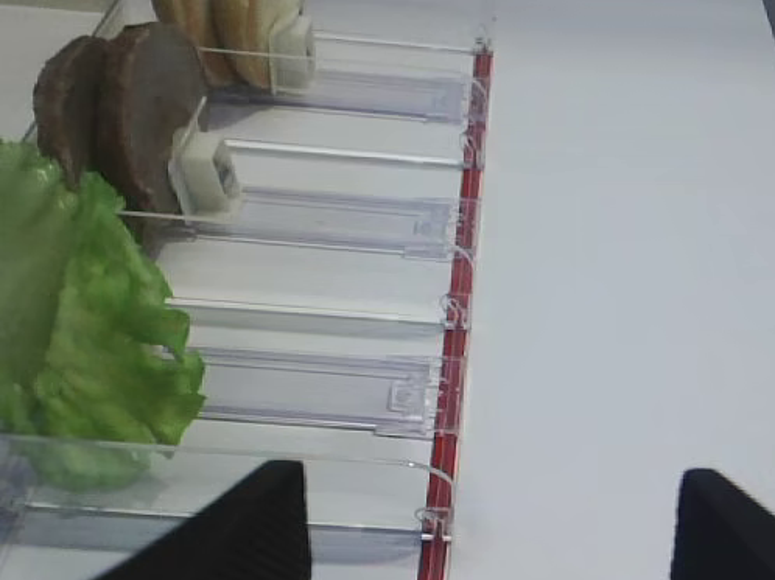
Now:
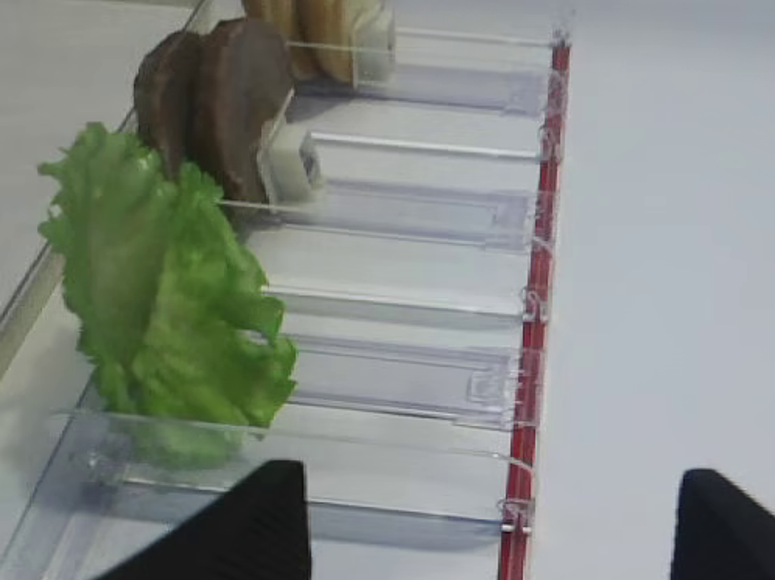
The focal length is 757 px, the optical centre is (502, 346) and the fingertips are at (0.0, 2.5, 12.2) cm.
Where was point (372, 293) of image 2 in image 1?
[289, 303]
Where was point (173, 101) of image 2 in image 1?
[76, 109]
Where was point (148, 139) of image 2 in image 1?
[49, 148]
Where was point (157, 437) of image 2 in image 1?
[61, 459]
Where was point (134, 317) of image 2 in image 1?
[35, 335]
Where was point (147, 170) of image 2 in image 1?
[46, 181]
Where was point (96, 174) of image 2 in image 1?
out of view
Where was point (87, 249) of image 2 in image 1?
out of view
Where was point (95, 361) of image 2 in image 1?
out of view
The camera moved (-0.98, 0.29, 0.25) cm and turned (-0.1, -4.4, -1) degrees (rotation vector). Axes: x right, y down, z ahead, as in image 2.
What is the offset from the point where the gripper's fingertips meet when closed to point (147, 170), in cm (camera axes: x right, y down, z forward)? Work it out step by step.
In image 1: (46, 181)
Lens distortion: small
With the camera's turn undone = (46, 181) rotated by (0.1, 4.4, 1) degrees = (124, 179)
Disparity in x = 124 - 147 = -23 px
Pixels from centre = 124 - 502 = -378 px
Depth = (focal length * move right - pixels from centre * move ahead) / disparity = (757 * (-0.98) - (-378) * 0.25) / (-23) = (-741.86 - (-94.5)) / (-23) = -647.36 / (-23) = 28.1 cm
Right of the camera = (x - centre x) * depth / focal length = (147 - 502) * 28.1 / 757 = -13.2 cm
Down from the camera = (y - centre y) * depth / focal length = (170 - 346) * 28.1 / 757 = -6.5 cm
From the fingertips = (right, down, depth) - fingertips = (-13.2, -6.5, 28.1) - (0.0, 2.5, 12.2) = (-13.2, -9.0, 15.9) cm
Would closing now pinch that exact spot? no
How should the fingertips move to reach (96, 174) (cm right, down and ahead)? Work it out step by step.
In image 1: out of view, so can't triangulate
Estimated depth: about 25.8 cm
Right of the camera: about -13.7 cm
Down from the camera: about -5.8 cm
From the fingertips = (right, down, depth) - fingertips = (-13.7, -5.8, 25.8) - (0.0, 2.5, 12.2) = (-13.7, -8.3, 13.6) cm
Would closing now pinch that exact spot? no
